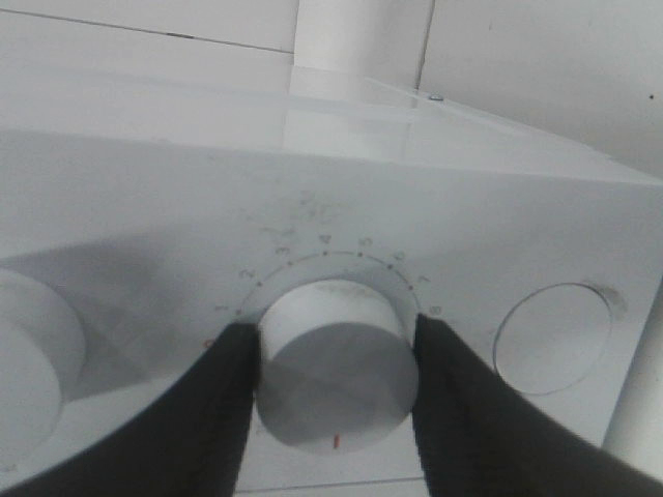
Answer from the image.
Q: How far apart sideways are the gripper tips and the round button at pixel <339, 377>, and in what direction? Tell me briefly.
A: Roughly 1mm right.
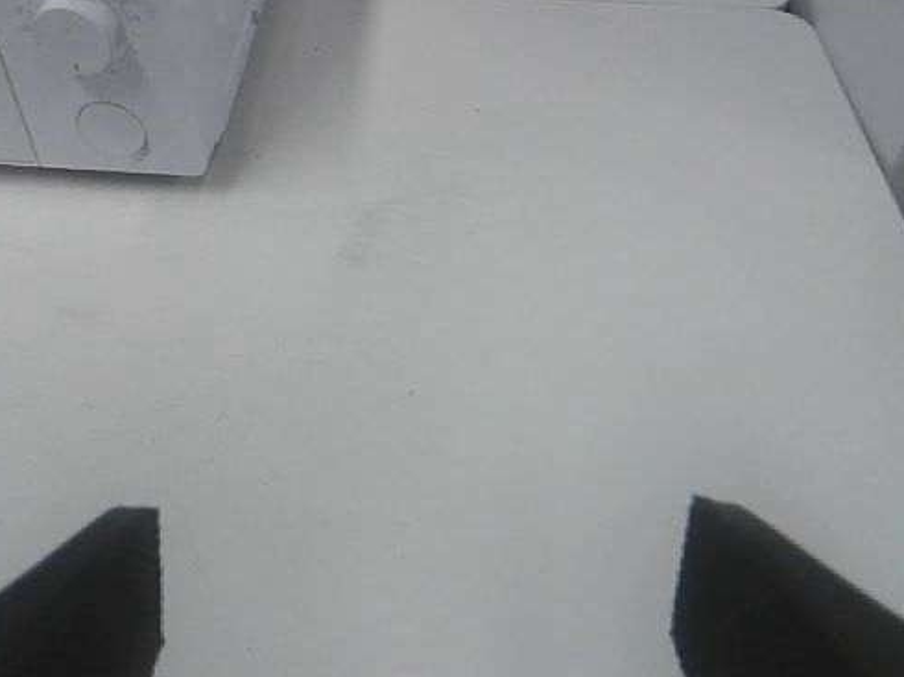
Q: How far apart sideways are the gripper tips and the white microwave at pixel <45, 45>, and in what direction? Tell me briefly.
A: Roughly 170mm left.
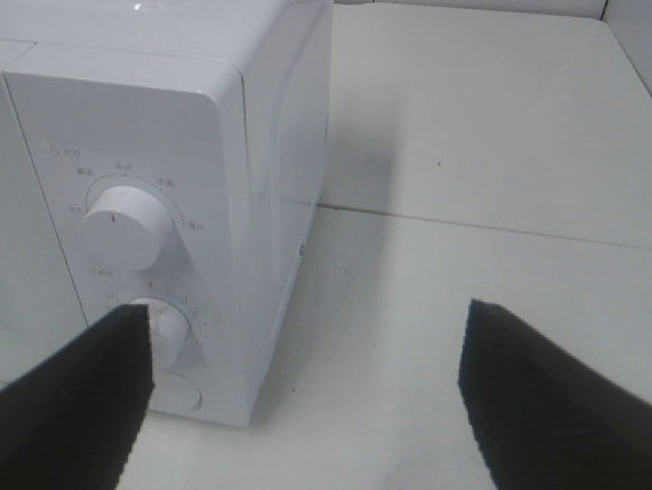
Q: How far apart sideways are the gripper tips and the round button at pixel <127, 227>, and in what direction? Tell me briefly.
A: Roughly 76mm left.
